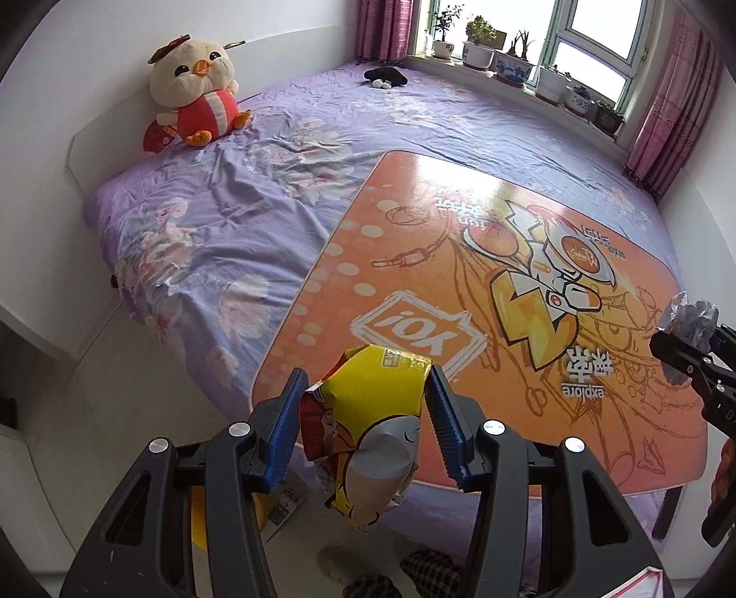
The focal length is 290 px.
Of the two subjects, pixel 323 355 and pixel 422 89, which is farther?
pixel 422 89

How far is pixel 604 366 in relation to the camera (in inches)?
7.60

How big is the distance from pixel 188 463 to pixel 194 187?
2.711ft

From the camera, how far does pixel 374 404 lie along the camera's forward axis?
0.290 ft

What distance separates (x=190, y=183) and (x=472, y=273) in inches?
31.48

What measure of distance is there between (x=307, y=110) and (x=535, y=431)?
3.968ft

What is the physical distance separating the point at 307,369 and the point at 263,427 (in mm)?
108

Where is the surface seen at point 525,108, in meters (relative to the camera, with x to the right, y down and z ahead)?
(0.925, -1.126, 1.209)

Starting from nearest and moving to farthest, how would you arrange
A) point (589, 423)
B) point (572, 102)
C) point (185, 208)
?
1. point (589, 423)
2. point (185, 208)
3. point (572, 102)

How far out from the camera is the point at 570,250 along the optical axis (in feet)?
0.910

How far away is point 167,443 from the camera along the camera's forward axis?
60 millimetres

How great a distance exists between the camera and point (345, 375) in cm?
9.6

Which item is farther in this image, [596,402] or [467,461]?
[596,402]

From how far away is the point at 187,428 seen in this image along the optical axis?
767 millimetres

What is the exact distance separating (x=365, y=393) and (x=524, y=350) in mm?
167

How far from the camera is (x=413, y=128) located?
0.939m

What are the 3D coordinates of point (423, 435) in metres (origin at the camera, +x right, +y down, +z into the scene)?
(0.035, 0.086, 0.164)

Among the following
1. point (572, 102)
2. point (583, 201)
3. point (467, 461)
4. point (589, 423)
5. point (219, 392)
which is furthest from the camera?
point (572, 102)

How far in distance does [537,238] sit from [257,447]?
1.079 ft

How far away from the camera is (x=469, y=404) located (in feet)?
0.286

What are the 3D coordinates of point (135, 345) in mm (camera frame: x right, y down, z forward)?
(-988, 192, 900)

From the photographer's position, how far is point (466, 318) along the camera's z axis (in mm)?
215

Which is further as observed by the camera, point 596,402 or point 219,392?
point 219,392
